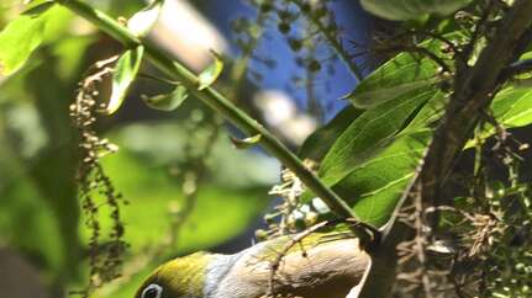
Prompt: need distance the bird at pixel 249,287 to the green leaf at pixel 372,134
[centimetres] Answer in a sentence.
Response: That's roughly 14.8 centimetres.

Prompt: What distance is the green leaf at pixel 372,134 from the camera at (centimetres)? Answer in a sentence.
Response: Its depth is about 41.6 centimetres.

